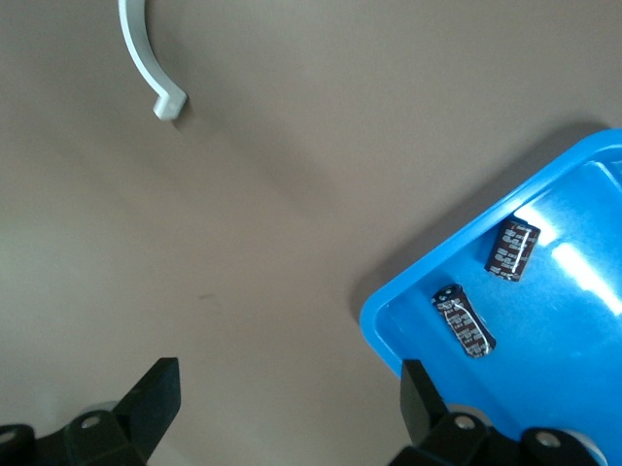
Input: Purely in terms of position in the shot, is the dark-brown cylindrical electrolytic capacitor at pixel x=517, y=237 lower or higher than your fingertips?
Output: Higher.
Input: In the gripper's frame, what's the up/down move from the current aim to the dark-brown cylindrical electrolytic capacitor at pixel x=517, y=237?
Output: Up: 50 mm.
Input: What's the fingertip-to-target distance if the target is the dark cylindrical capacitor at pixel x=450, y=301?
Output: ~198 mm.
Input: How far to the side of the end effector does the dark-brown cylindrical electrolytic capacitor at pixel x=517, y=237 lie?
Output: Right: 170 mm.
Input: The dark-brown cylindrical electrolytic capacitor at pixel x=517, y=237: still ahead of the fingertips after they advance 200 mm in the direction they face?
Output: Nope.
